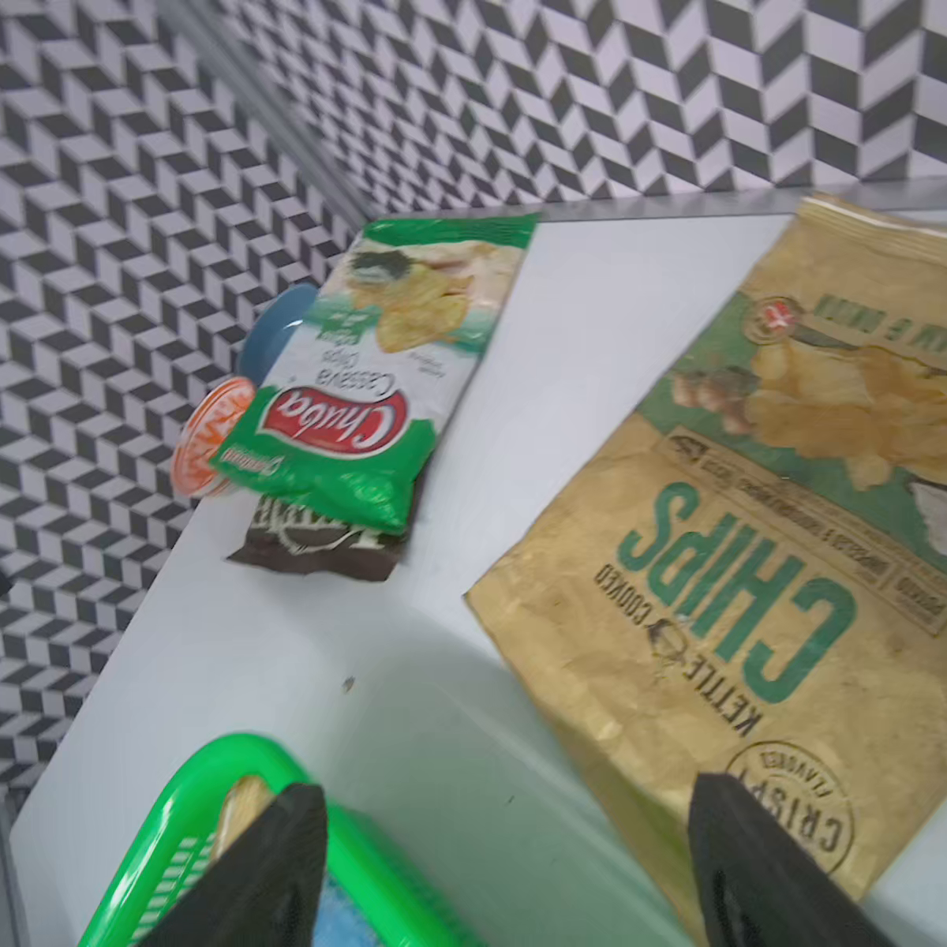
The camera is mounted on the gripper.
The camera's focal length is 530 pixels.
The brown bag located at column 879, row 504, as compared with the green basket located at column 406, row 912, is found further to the right in the image.
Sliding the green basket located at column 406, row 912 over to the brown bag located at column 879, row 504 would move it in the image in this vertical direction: up.
